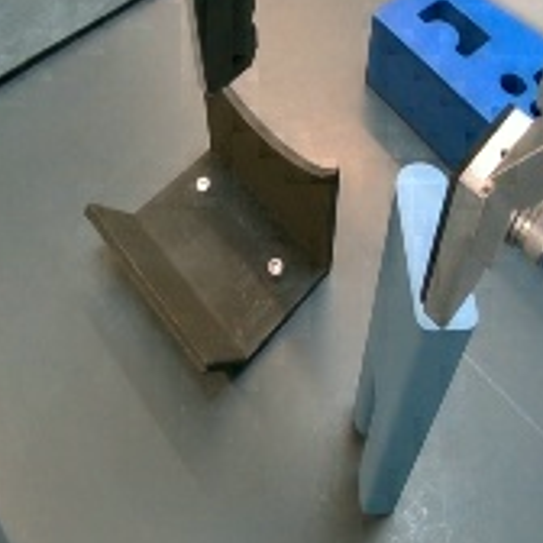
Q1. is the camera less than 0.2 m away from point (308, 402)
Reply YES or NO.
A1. NO

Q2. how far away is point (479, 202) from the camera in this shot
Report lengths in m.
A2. 0.106 m

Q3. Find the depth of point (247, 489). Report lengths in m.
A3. 0.281 m

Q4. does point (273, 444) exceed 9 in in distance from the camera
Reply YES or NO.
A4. YES

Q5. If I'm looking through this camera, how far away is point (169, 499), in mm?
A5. 281 mm

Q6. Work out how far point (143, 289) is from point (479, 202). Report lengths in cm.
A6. 22.5 cm

